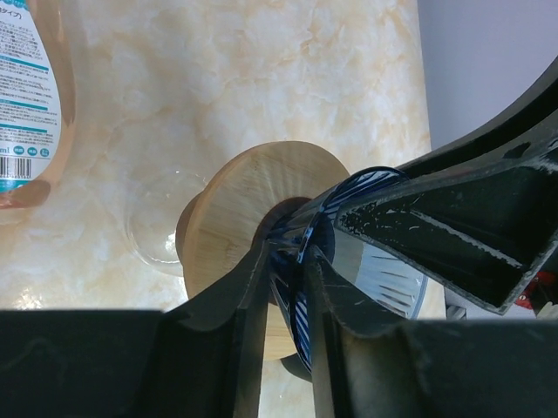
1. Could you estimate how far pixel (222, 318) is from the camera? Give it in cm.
Approx. 7.2 centimeters.
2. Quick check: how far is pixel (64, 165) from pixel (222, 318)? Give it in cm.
Approx. 19.6 centimeters.
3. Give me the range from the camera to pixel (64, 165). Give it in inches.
Approx. 8.4 inches.
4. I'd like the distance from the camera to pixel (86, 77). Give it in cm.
Approx. 23.8 centimeters.
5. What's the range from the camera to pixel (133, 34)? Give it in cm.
Approx. 25.4 centimeters.
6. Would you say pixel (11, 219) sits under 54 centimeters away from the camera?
Yes.
